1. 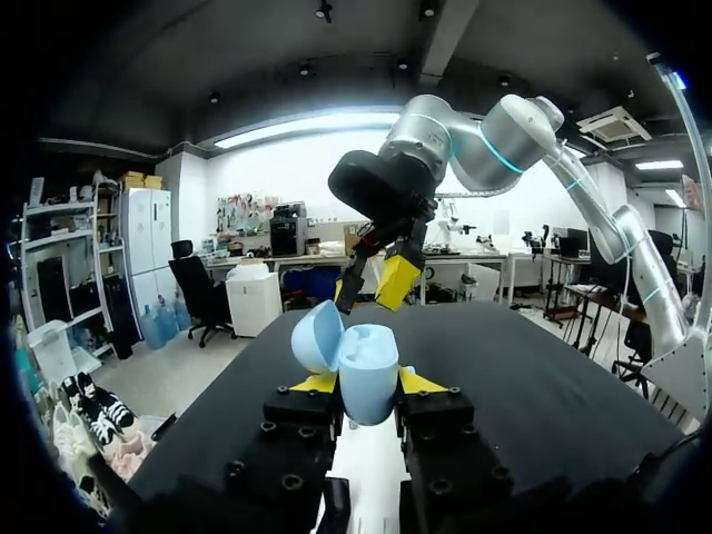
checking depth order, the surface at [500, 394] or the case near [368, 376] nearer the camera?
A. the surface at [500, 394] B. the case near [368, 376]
B. the case near [368, 376]
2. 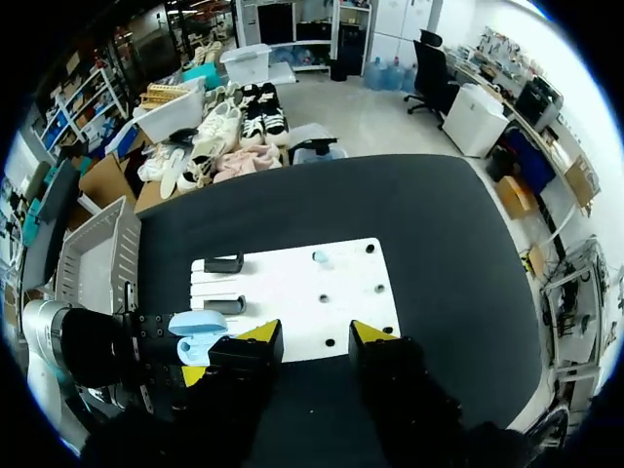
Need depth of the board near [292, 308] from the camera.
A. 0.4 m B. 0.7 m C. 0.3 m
C. 0.3 m
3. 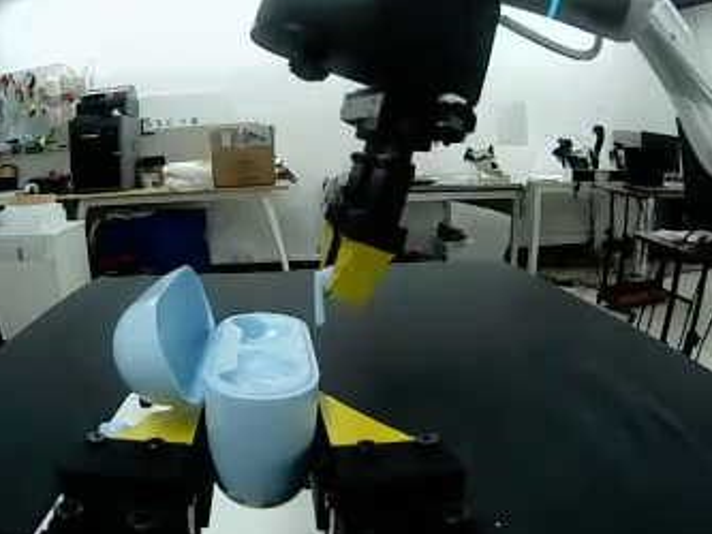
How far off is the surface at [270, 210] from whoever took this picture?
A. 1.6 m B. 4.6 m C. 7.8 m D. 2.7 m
D. 2.7 m
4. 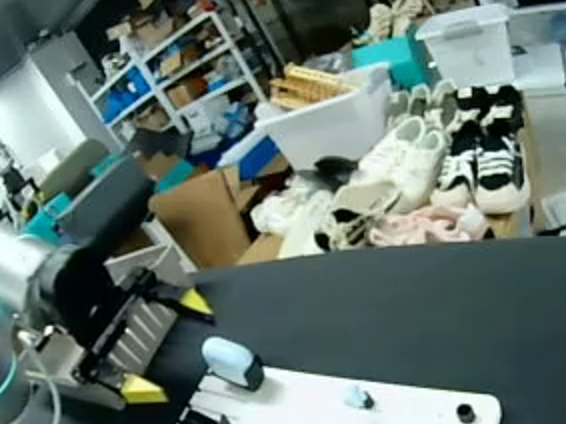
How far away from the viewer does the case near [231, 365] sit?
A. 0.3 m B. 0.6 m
A. 0.3 m
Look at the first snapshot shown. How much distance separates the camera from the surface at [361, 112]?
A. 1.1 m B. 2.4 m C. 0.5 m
B. 2.4 m
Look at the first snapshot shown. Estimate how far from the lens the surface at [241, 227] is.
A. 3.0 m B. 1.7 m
A. 3.0 m
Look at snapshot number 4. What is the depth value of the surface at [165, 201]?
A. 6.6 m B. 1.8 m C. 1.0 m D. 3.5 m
B. 1.8 m
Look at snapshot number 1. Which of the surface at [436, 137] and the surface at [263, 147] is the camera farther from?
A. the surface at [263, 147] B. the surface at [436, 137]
A. the surface at [263, 147]
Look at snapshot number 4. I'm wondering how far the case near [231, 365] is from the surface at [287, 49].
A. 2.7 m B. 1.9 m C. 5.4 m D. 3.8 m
D. 3.8 m
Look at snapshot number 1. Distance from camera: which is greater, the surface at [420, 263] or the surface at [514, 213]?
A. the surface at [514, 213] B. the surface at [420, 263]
A. the surface at [514, 213]
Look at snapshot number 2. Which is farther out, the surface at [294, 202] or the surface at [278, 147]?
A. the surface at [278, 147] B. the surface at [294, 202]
A. the surface at [278, 147]
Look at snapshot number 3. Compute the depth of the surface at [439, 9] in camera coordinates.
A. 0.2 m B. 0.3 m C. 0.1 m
A. 0.2 m
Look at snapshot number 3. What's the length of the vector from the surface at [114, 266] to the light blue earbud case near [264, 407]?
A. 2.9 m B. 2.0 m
A. 2.9 m
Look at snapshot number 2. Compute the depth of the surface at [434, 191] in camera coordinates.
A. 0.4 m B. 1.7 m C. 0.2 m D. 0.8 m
A. 0.4 m
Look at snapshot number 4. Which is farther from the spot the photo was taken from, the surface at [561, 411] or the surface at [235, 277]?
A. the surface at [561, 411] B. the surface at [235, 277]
B. the surface at [235, 277]
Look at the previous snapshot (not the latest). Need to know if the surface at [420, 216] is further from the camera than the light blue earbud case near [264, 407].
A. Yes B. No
A. Yes
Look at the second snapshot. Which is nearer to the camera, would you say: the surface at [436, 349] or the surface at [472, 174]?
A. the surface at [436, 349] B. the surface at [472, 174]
A. the surface at [436, 349]
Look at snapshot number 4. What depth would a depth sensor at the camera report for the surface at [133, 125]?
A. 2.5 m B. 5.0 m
B. 5.0 m
